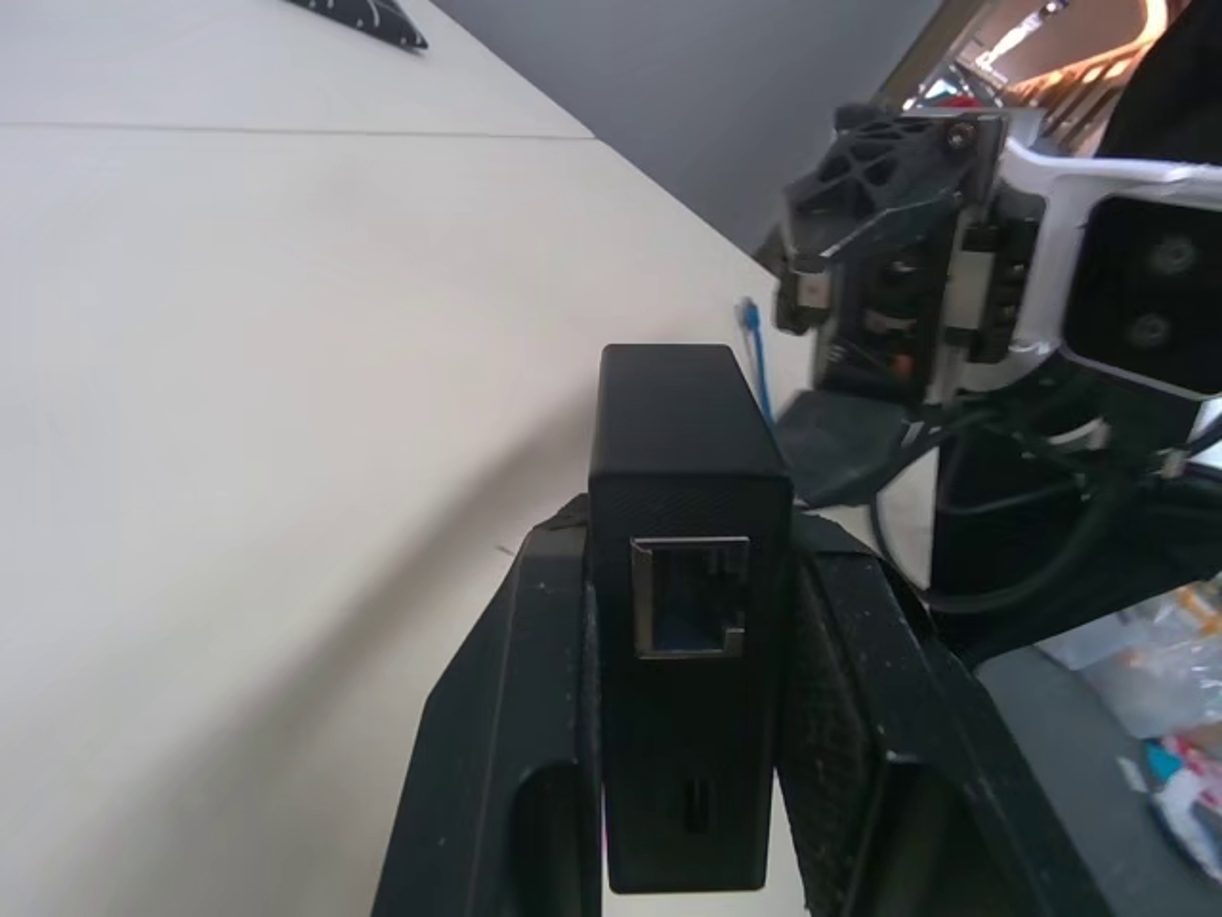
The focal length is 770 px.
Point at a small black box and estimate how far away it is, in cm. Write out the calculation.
Pixel: (690, 482)
Edges: (600, 618), (787, 618)
Size in the image = 787 − 600 = 187 px
Actual size ≈ 1.8 cm
Depth = focal length × actual size ÷ size in the image = 770 × 1.8 ÷ 187 = 7.4 cm
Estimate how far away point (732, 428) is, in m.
0.084
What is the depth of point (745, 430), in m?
0.084
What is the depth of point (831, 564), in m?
0.076
